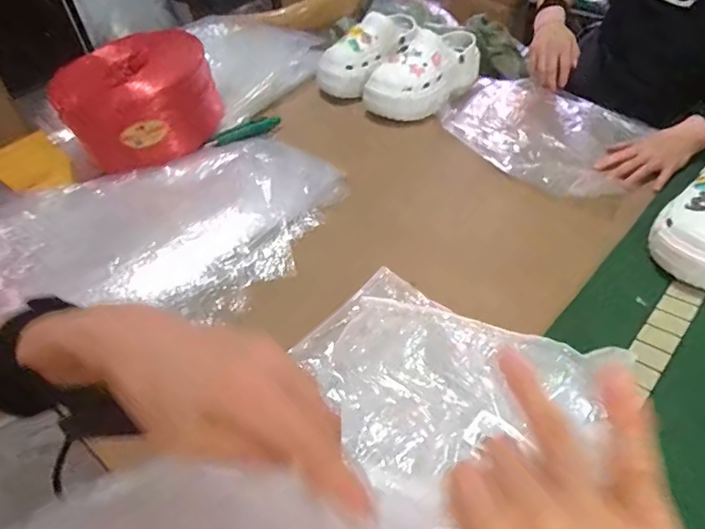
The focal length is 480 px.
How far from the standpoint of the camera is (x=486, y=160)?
79.4 centimetres

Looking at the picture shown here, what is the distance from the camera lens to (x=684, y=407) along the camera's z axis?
1.602 ft

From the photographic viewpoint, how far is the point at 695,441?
1.552 ft

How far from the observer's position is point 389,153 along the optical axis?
0.827m

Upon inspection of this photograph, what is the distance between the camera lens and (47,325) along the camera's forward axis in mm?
233

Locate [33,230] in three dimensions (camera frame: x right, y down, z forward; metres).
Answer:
(-0.448, -0.048, 0.672)

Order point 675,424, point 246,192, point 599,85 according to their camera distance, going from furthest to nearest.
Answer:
point 599,85 → point 246,192 → point 675,424

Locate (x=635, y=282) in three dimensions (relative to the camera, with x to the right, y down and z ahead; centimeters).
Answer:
(36.6, 2.3, 62.0)

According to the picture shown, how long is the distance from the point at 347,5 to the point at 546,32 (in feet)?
1.841

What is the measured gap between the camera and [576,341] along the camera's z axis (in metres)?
0.560

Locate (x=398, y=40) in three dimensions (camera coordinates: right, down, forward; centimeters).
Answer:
(9.3, -44.6, 95.6)

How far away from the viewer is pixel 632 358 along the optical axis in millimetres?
488

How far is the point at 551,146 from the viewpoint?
0.832m

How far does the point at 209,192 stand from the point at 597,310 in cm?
55.0

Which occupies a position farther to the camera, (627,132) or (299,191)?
(627,132)

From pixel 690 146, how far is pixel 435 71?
44.3 centimetres

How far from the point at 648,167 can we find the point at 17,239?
95.5 cm

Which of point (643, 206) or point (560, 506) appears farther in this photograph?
point (643, 206)

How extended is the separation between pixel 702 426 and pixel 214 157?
0.733 metres

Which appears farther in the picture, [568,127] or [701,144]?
[568,127]

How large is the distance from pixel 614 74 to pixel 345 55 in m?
0.609

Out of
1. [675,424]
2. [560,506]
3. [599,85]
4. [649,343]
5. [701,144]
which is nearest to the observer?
[560,506]

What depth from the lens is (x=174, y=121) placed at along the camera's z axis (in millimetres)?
763
